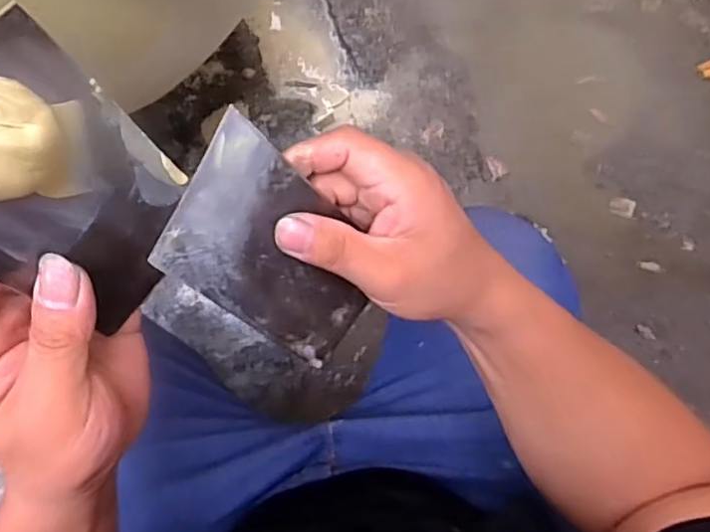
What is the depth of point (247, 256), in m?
0.29
